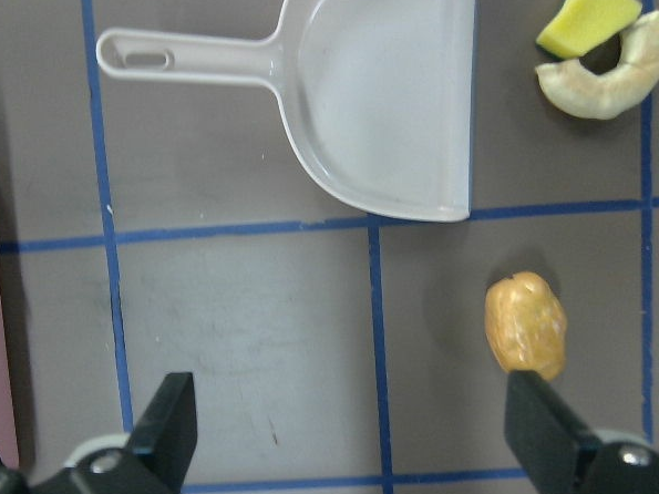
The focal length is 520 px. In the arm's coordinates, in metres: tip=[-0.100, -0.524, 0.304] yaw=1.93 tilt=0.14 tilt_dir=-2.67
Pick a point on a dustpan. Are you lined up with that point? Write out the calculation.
Dustpan: pixel (382, 107)
Where the gripper would land: (340, 279)
Error right in the picture ≈ 0.039 m
Error up in the picture ≈ 0.150 m
Picture right, in the arm's axes = (cos(yaw), sin(yaw)) = (cos(1.93), sin(1.93)) = (-0.352, 0.936)
Picture up, in the arm's axes = (-sin(yaw), cos(yaw)) = (-0.936, -0.352)
Move = error right × picture right + error up × picture up = 0.039 × (-0.352, 0.936) + 0.150 × (-0.936, -0.352) = (-0.154, -0.016) m
Target = tip + move = (-0.100, -0.524) + (-0.154, -0.016) = (-0.254, -0.540) m
Distance to move = √((-0.154)² + (-0.016)²) = 0.155 m
Lined up (within 0.02 m)? 0.155 ≥ 0.02, so no
